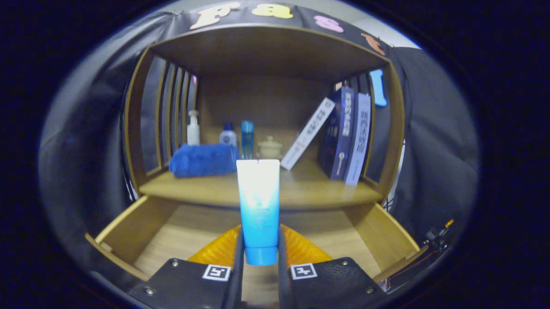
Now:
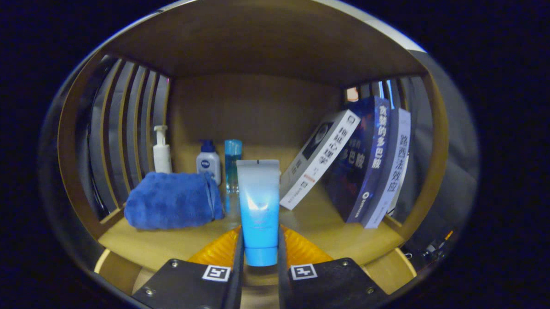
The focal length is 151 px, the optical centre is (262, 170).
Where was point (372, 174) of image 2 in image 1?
[343, 139]
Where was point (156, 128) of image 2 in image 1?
[190, 113]
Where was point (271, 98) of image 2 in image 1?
[275, 92]
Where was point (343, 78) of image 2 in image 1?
[330, 75]
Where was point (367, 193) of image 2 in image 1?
[342, 153]
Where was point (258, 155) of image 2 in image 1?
[266, 134]
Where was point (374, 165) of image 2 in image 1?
[344, 133]
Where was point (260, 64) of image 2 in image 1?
[266, 67]
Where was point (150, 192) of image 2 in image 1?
[190, 150]
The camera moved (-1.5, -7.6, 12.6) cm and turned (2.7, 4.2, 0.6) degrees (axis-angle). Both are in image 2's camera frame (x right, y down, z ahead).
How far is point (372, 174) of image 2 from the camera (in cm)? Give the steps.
Same point in image 1: (343, 139)
Lens distortion: too large to triangulate
Depth by eye ≈ 20.0 cm
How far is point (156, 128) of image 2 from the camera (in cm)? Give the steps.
Same point in image 1: (190, 113)
Lens distortion: too large to triangulate
Depth by eye ≈ 27.2 cm
